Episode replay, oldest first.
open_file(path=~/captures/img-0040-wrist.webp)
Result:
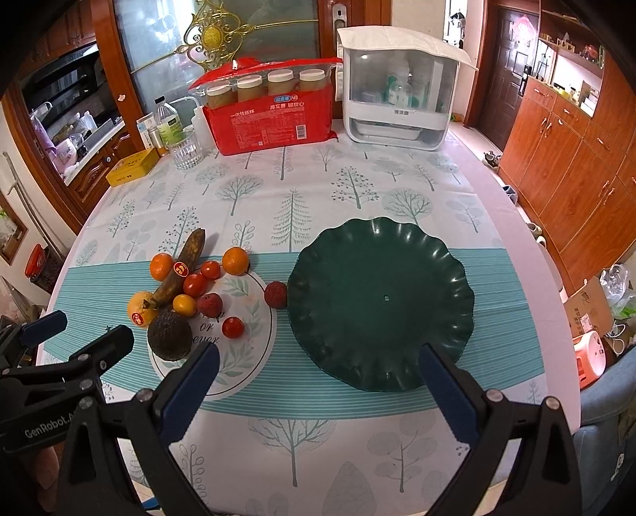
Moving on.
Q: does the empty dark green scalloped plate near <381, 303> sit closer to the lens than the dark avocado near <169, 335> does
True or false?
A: false
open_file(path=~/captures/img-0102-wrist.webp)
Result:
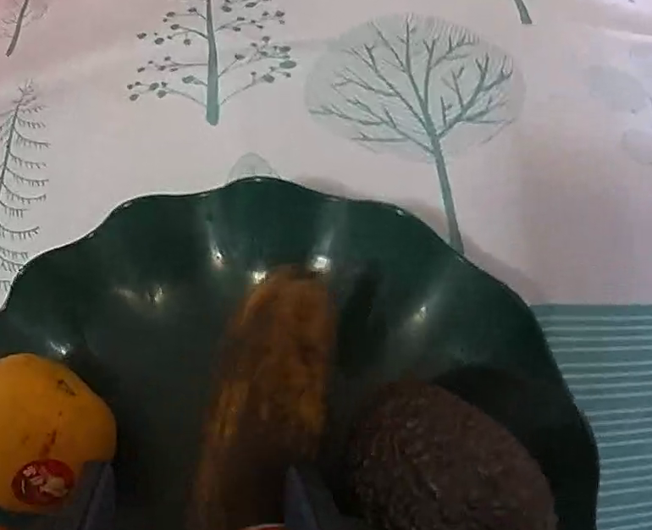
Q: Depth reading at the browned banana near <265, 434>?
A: 130 millimeters
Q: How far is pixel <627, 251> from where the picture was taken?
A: 185 millimeters
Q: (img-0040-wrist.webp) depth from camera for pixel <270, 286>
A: 300 millimeters
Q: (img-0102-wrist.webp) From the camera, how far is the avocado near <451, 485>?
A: 108 millimeters
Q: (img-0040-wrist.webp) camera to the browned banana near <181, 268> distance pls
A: 317 millimeters
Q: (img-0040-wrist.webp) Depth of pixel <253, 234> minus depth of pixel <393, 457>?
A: 180 millimeters
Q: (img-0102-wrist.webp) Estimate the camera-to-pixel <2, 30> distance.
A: 283 millimeters
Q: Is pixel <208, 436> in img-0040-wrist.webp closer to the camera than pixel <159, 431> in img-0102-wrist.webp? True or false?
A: false
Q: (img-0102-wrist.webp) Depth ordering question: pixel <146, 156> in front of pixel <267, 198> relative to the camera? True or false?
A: false
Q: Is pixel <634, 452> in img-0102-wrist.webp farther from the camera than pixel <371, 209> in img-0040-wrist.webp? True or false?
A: false
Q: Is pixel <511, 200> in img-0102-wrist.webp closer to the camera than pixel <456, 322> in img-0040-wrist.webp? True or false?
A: true
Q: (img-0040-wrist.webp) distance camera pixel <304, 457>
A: 211 millimeters
